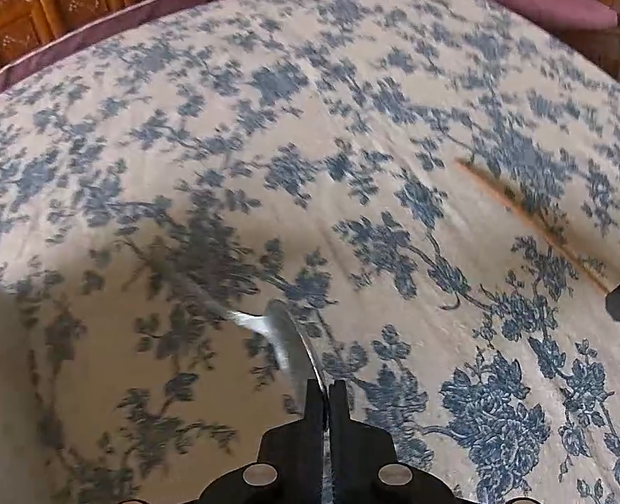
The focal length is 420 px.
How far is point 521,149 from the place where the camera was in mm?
273

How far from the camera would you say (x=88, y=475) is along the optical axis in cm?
16.1

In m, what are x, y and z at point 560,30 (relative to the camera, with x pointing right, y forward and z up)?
(0.570, 0.738, 0.534)

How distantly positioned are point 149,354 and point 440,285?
0.156 m

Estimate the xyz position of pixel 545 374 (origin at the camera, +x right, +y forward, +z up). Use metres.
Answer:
(0.116, 0.175, -0.058)

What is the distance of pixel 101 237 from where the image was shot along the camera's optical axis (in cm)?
25.2

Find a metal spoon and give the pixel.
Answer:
(290, 342)

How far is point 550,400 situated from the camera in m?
0.167

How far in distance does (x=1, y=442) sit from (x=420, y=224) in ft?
0.816

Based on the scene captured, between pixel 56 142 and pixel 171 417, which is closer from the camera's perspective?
pixel 171 417

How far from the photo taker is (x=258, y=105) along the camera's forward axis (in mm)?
321

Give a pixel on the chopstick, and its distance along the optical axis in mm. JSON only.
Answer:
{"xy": [522, 214], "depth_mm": 236}

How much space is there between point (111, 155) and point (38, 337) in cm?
15.9

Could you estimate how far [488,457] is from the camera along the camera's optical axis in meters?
0.155

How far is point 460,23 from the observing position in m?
0.416

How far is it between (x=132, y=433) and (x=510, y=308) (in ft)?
0.662

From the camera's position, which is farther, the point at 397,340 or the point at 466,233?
the point at 466,233

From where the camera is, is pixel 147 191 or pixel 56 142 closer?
pixel 147 191

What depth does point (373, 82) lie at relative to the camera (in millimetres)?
332
